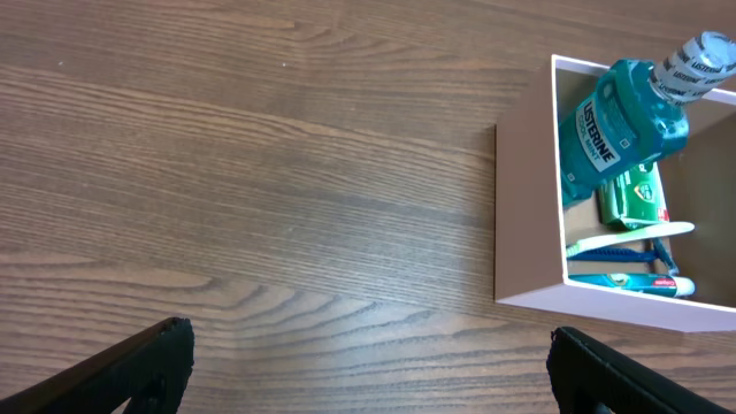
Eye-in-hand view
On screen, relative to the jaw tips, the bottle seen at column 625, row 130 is higher.
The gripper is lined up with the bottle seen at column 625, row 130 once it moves 18.3 centimetres right and 0.5 centimetres up.
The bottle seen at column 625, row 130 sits 26.5 centimetres from the camera.
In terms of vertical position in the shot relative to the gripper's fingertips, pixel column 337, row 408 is further down.
